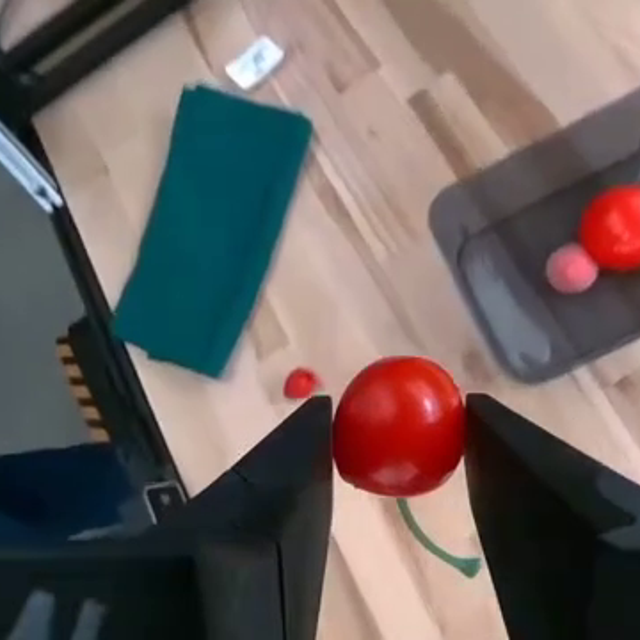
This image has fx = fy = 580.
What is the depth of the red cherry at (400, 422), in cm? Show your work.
True size ≈ 2.5 cm
Endpoints: (400, 356), (400, 496)
Apparent size = 496 − 356 = 140 px
Distance = focal length × true size / apparent size = 580 × 2.5 / 140 = 10.4 cm
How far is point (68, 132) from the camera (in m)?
0.575
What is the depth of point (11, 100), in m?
0.563
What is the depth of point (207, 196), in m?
0.506
